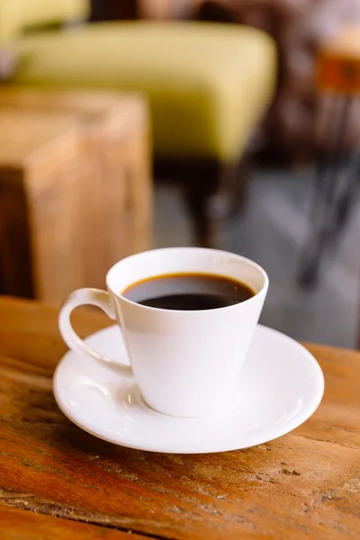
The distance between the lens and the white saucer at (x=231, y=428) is 22.2 inches.
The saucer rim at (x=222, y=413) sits 22.9 inches from the camera.
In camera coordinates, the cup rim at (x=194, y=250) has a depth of 24.5 inches.
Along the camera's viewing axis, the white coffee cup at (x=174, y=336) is 21.8 inches out.
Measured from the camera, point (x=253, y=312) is 22.3 inches away.
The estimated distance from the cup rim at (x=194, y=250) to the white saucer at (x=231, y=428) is 4.5 inches.
